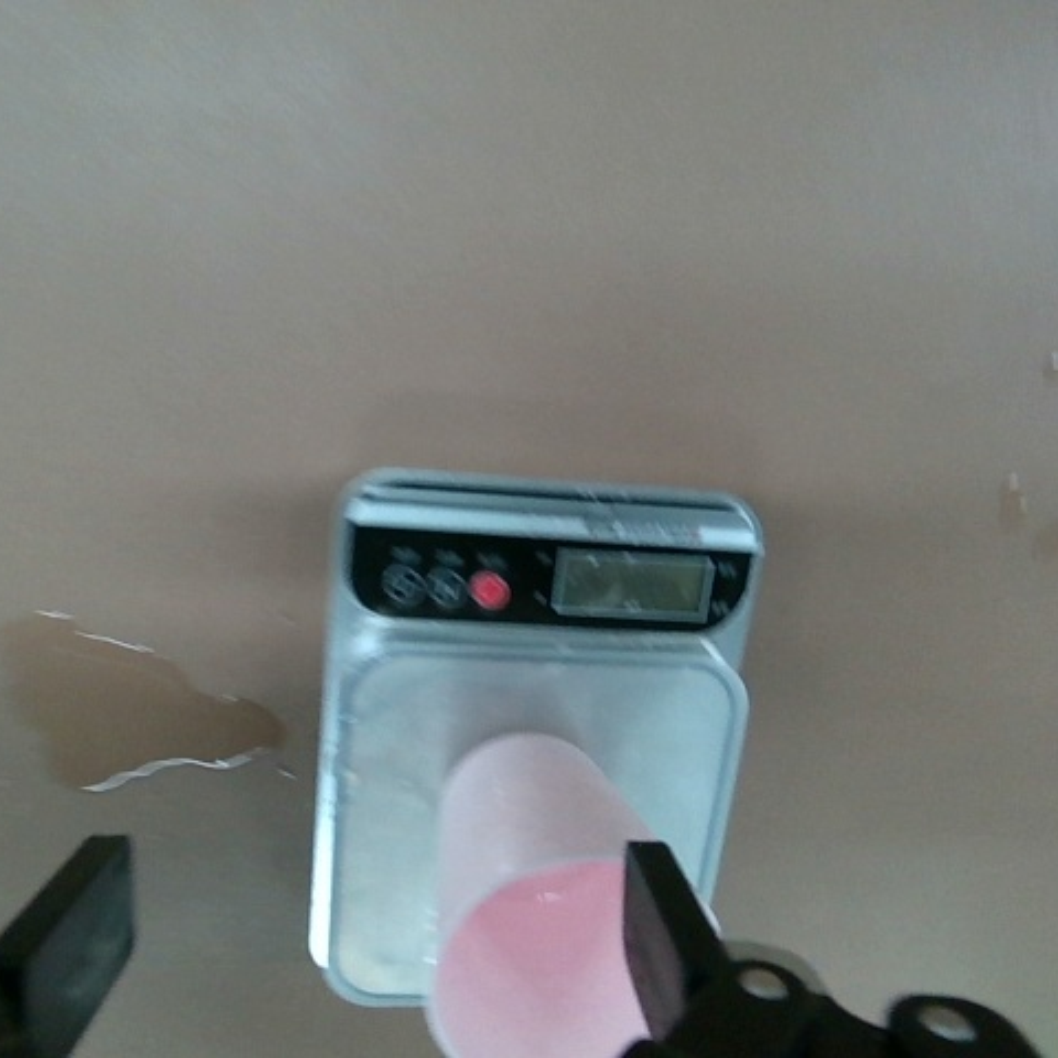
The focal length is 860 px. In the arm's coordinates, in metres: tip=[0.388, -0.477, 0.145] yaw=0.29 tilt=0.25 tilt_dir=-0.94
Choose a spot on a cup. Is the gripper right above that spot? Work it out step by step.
Cup: at (532, 981)
Spot straight below the gripper: (369, 599)
Offset right in the image ~ 0.036 m
Offset up in the image ~ -0.064 m
Image right, in the arm's axes = (cos(yaw), sin(yaw)) = (cos(0.29), sin(0.29)) = (0.958, 0.286)
Image up, in the arm's axes = (-sin(yaw), cos(yaw)) = (-0.286, 0.958)
Move = offset right * image right + offset up * image up = 0.036 * (0.958, 0.286) + (-0.064) * (-0.286, 0.958) = (0.053, -0.051) m
New position = tip + move = (0.388, -0.477) + (0.053, -0.051) = (0.441, -0.528) m
Length of the move = sqrt(0.053**2 + (-0.051)**2) = 0.074 m
Lined up (within 0.02 m)? 0.074 >= 0.02, so no
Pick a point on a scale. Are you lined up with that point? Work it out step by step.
Scale: at (571, 611)
Spot straight below the gripper: (369, 599)
Offset right in the image ~ 0.070 m
Offset up in the image ~ -0.007 m
Image right, in the arm's axes = (cos(yaw), sin(yaw)) = (cos(0.29), sin(0.29)) = (0.958, 0.286)
Image up, in the arm's axes = (-sin(yaw), cos(yaw)) = (-0.286, 0.958)
Move = offset right * image right + offset up * image up = 0.070 * (0.958, 0.286) + (-0.007) * (-0.286, 0.958) = (0.069, 0.013) m
New position = tip + move = (0.388, -0.477) + (0.069, 0.013) = (0.457, -0.464) m
Length of the move = sqrt(0.069**2 + 0.013**2) = 0.070 m
Lined up (within 0.02 m)? 0.070 >= 0.02, so no
